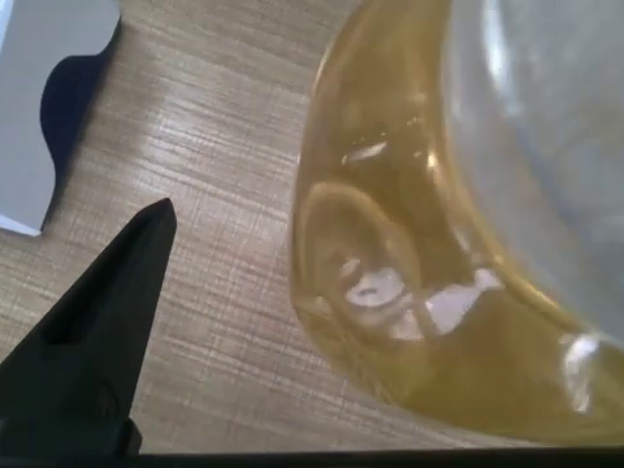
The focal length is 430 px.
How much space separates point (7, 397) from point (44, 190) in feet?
0.379

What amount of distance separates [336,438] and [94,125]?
6.22 inches

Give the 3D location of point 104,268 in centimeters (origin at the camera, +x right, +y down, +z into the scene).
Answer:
(-4.4, 0.7, 8.9)

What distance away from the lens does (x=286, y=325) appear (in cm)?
16.7

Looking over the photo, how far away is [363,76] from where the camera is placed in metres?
0.189

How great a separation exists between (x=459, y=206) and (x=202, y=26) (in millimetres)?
138

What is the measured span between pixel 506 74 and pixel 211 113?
13.5cm

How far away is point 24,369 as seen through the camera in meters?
0.070

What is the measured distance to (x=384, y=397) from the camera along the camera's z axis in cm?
17.2

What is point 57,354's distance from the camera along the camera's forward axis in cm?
7.3

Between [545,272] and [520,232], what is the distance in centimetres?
2.0

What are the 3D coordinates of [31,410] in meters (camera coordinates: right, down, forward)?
(-0.043, 0.027, 0.064)

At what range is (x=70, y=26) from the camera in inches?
5.92

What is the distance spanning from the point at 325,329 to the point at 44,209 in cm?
12.1

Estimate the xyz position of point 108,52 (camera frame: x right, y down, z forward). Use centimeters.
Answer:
(-8.6, -7.7, 17.7)

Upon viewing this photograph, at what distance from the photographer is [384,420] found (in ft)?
0.532

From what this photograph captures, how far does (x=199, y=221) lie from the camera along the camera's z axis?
170 millimetres

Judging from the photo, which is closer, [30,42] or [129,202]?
[30,42]

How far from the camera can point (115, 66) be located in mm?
179

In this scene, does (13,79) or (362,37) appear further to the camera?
(362,37)
